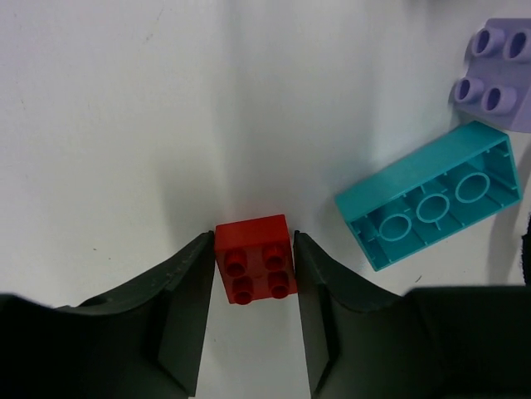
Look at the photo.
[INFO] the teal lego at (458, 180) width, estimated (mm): 35
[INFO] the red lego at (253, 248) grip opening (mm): 31
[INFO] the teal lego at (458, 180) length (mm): 62
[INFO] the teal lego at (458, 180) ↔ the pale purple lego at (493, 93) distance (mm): 31
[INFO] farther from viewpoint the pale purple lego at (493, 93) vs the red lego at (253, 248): red lego
